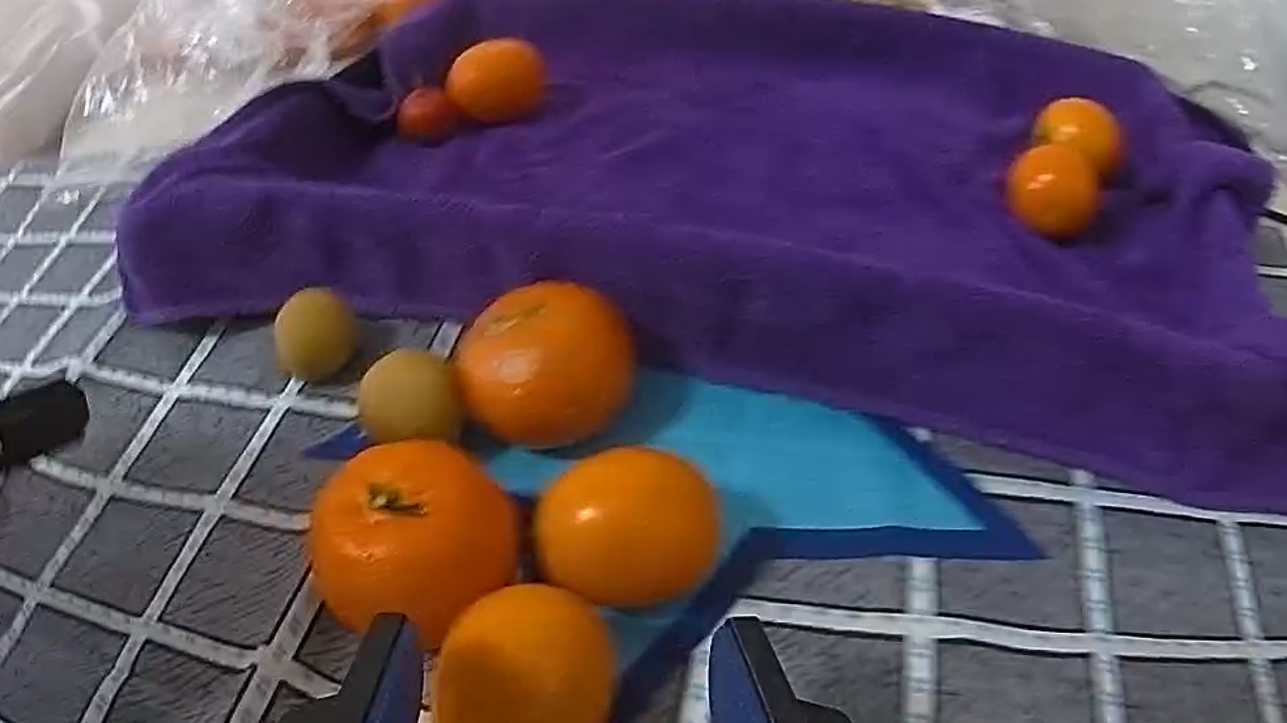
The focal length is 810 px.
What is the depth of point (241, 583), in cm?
17.1
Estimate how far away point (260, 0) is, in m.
0.36
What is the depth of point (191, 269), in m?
0.23
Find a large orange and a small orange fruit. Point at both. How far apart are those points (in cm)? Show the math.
Large orange: at (412, 530), depth ≈ 14.1 cm
Small orange fruit: at (521, 700), depth ≈ 12.4 cm
Gap in the image plane ≈ 3.2 cm
Depth gap = 14.1 - 12.4 = 1.7 cm
Total distance = √(gap in the image plane² + depth gap²) = √(3.2² + 1.7²) = 3.6 cm
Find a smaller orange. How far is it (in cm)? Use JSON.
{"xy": [1052, 187], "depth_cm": 20.6}
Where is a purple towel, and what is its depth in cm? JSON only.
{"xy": [776, 181], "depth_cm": 25.4}
